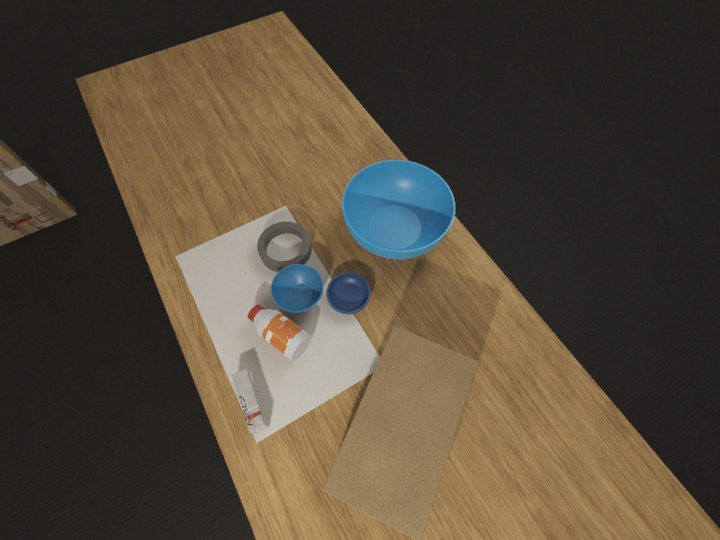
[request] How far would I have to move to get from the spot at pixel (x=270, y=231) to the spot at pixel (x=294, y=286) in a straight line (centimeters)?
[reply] 12.2 centimetres
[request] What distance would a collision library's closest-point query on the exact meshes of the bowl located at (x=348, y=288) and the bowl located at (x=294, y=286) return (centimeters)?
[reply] 0.9 centimetres
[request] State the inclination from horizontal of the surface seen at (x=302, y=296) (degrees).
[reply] 0°
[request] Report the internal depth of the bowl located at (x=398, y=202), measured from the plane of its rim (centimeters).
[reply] 7.9 centimetres
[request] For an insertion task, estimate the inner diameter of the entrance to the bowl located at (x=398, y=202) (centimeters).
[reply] 20.1 centimetres
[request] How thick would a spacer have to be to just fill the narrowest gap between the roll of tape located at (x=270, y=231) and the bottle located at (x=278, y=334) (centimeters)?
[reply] 8.0 centimetres
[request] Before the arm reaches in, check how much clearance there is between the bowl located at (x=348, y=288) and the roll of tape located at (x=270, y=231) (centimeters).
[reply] 6.9 centimetres
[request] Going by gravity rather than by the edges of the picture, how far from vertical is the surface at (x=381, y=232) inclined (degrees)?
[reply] 90°
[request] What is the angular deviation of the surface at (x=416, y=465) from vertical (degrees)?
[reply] 90°
